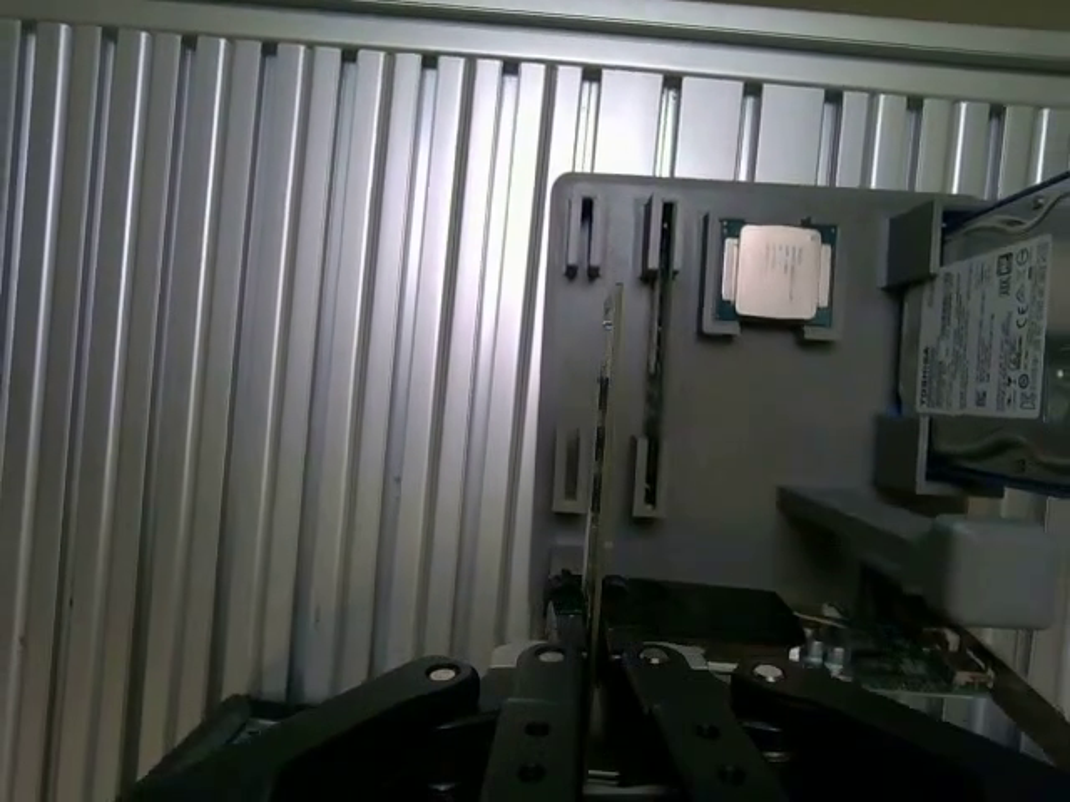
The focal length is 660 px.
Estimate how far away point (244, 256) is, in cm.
32.3
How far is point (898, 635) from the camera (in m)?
0.267
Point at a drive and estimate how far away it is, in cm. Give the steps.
Position in the image: (987, 335)
Endpoints: (984, 211), (984, 482)
Apparent size = 482 - 211 = 271 px
True size ≈ 10.3 cm
Depth = focal length · true size / apparent size = 660 · 10.3 / 271 = 25.1 cm
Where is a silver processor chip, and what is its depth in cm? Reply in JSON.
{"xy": [776, 271], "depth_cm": 29.5}
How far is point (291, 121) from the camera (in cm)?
32.2
